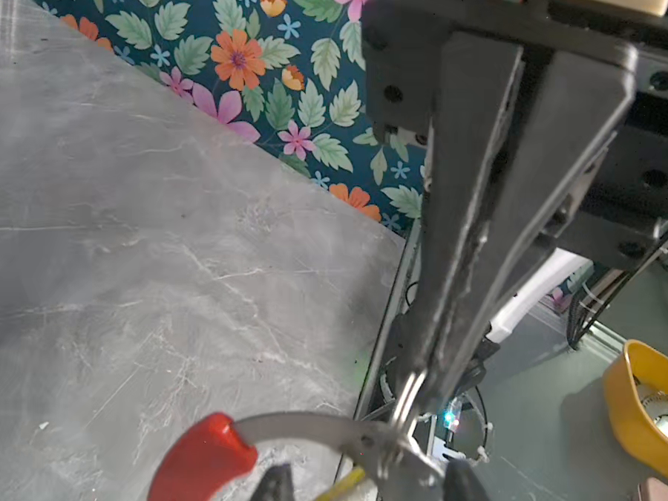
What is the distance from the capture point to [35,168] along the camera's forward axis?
0.550 m

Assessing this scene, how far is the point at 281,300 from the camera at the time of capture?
0.578 meters

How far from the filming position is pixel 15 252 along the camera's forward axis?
0.483 m

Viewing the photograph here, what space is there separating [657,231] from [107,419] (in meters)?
0.417

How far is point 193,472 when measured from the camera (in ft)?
0.455

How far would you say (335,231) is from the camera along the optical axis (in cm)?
69.6

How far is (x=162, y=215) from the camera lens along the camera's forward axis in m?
0.584

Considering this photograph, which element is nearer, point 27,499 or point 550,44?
point 550,44

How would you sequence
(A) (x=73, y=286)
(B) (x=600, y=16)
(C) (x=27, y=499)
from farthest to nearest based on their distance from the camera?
(A) (x=73, y=286)
(C) (x=27, y=499)
(B) (x=600, y=16)

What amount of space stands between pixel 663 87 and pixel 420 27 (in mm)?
69

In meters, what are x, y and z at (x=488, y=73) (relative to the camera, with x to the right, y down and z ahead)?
(0.039, -0.042, 0.121)

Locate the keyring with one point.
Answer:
(306, 421)

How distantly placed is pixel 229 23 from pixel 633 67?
2.307ft

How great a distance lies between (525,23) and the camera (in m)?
0.118

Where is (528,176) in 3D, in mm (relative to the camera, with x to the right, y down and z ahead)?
(46, -16, 113)

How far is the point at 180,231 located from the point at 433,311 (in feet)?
1.667

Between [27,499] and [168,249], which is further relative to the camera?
[168,249]

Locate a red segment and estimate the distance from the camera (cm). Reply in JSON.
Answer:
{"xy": [191, 496], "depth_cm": 14.0}

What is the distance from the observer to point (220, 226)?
24.05 inches

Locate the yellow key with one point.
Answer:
(332, 499)
